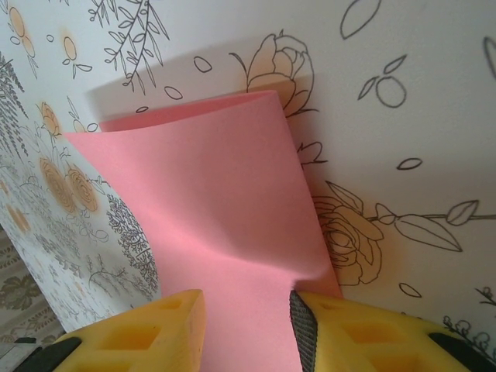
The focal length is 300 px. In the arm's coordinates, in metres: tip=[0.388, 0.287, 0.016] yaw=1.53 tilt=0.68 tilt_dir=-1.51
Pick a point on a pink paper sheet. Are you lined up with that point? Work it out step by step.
Pink paper sheet: at (207, 174)
Spot straight below the gripper: (267, 287)
Offset right in the picture ≈ -0.018 m
Offset up in the picture ≈ 0.038 m
Picture right, in the arm's axes = (cos(yaw), sin(yaw)) = (cos(1.53), sin(1.53)) = (0.041, 0.999)
Picture up, in the arm's axes = (-sin(yaw), cos(yaw)) = (-0.999, 0.041)
Move = offset right × picture right + offset up × picture up = -0.018 × (0.041, 0.999) + 0.038 × (-0.999, 0.041) = (-0.039, -0.016) m
Target = tip + move = (0.388, 0.287) + (-0.039, -0.016) = (0.349, 0.271) m
Length of the move = √((-0.039)² + (-0.016)²) = 0.042 m
Lined up (within 0.02 m)? 0.042 ≥ 0.02, so no
